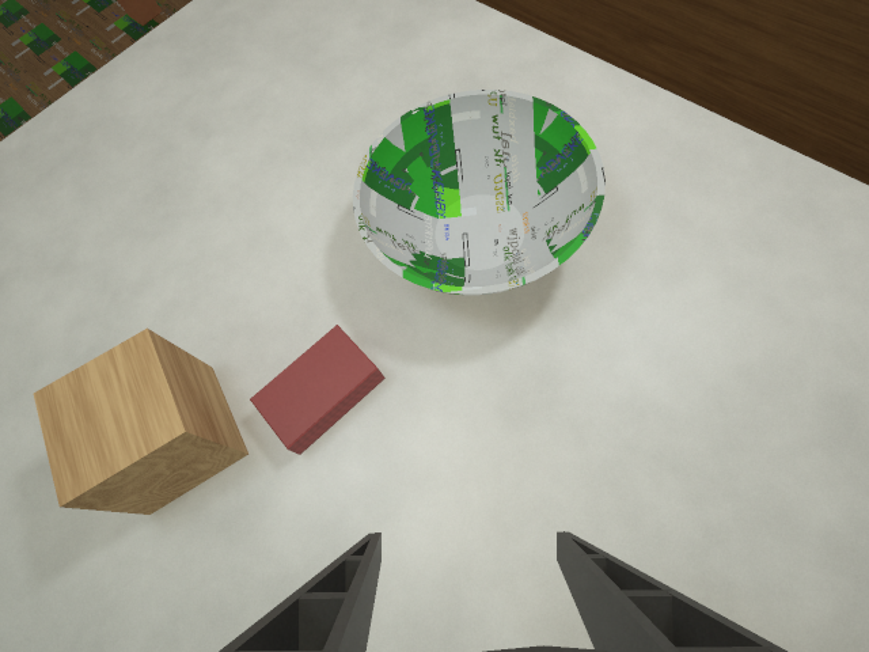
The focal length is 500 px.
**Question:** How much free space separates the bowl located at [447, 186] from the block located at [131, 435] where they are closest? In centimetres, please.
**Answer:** 11.4

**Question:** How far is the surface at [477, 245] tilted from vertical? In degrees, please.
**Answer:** 90

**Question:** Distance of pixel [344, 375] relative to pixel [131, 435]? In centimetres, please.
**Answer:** 10.1

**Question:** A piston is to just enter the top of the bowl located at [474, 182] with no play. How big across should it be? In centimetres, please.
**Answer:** 12.7

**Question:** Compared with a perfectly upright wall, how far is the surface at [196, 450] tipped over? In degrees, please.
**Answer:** 0

